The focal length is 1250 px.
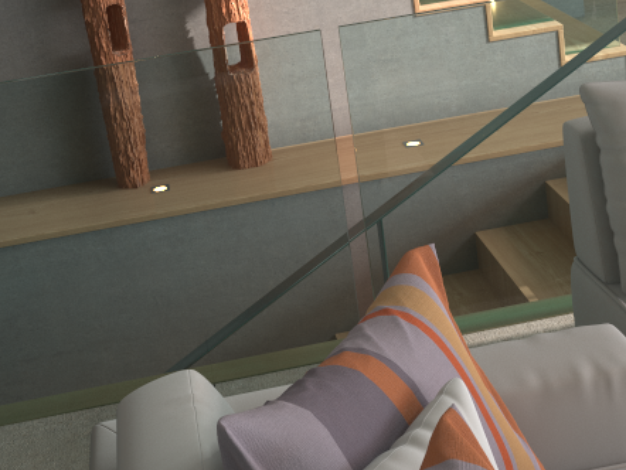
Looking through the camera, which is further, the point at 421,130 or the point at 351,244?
the point at 351,244

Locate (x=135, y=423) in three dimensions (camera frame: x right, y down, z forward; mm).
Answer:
(-280, 293, 2040)

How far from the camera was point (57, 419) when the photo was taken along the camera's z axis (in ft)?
11.9

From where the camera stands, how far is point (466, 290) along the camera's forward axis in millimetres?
3728

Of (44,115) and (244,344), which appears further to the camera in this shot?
(244,344)

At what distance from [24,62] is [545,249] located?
2.60 metres

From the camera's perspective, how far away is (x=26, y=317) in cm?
354

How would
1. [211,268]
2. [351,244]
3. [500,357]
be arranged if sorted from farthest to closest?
[351,244] > [211,268] > [500,357]

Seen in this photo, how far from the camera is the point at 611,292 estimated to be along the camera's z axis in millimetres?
3041

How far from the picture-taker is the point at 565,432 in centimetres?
236

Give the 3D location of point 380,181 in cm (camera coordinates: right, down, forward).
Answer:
(19, -15, 356)

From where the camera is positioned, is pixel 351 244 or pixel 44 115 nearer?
pixel 44 115

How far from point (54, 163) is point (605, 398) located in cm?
168

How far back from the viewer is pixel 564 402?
234 cm

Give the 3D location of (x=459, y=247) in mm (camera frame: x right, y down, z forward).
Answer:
(424, 32, 3675)

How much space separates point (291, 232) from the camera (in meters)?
3.58

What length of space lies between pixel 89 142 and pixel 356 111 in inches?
29.0

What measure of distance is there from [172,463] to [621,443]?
0.91 metres

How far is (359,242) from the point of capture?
5250mm

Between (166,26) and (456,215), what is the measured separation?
217cm

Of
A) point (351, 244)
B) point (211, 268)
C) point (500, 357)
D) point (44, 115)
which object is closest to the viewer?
point (500, 357)

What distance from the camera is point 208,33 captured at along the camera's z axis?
17.3ft

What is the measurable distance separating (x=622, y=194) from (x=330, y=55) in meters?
2.76
